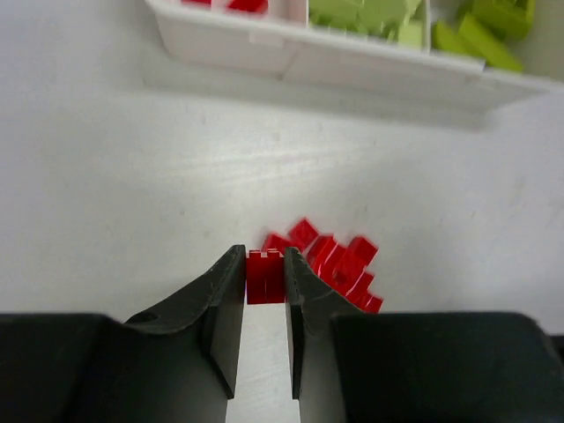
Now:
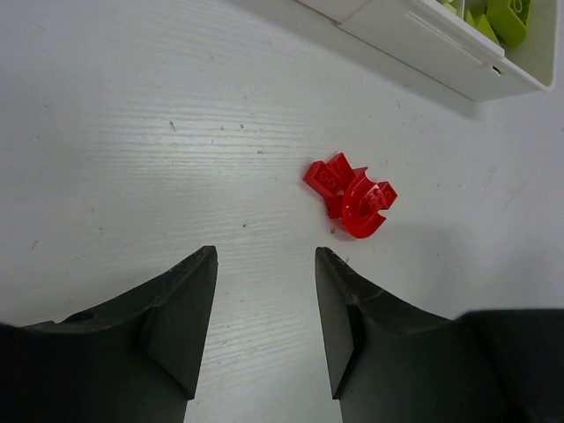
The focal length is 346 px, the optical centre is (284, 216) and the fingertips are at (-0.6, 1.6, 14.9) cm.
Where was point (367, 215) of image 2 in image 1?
[346, 283]
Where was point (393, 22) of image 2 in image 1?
[334, 67]
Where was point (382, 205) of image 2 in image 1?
[360, 267]
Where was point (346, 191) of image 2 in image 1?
[317, 259]
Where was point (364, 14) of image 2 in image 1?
[299, 66]
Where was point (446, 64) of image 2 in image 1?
[421, 88]
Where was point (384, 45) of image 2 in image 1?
[341, 85]
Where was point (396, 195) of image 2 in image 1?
[375, 249]
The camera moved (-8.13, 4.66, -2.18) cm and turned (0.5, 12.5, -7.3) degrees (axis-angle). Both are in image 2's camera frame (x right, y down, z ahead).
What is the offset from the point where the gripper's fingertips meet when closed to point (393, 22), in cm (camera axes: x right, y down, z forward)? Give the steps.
In image 1: (334, 67)
Lens distortion: small
With the camera's turn undone = (334, 67) rotated by (-0.5, -12.5, 7.3) degrees = (276, 75)
Parallax in x = 276 - 393 = -117 px
Pixels from centre = 276 - 284 = -8 px
Depth = (focal length * move right - pixels from centre * move ahead) / parallax = (346 * (-8.13) - (-8) * (-2.18)) / (-117) = (-2812.98 - 17.44) / (-117) = -2830.42 / (-117) = 24.2 cm
Right of the camera: about 7.8 cm
Down from the camera: about -13.7 cm
From the fingertips = (right, down, depth) - fingertips = (7.8, -13.7, 24.2) - (-0.6, 1.6, 14.9) = (8.4, -15.3, 9.3) cm
If I closed now, would that point be between the fingertips? no
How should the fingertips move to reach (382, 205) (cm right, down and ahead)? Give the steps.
In image 1: (360, 267)
Lens distortion: small
With the camera's turn undone = (360, 267) rotated by (-0.5, -12.5, 7.3) degrees = (276, 273)
Parallax in x = 276 - 382 = -106 px
Pixels from centre = 276 - 284 = -8 px
Depth = (focal length * move right - pixels from centre * move ahead) / parallax = (346 * (-8.13) - (-8) * (-2.18)) / (-106) = (-2812.98 - 17.44) / (-106) = -2830.42 / (-106) = 26.7 cm
Right of the camera = (x - centre x) * depth / focal length = (382 - 284) * 26.7 / 346 = 7.6 cm
Down from the camera = (y - centre y) * depth / focal length = (205 - 216) * 26.7 / 346 = -0.8 cm
From the fingertips = (right, down, depth) - fingertips = (7.6, -0.8, 26.7) - (-0.6, 1.6, 14.9) = (8.2, -2.4, 11.8) cm
If I closed now, would that point be between the fingertips? no
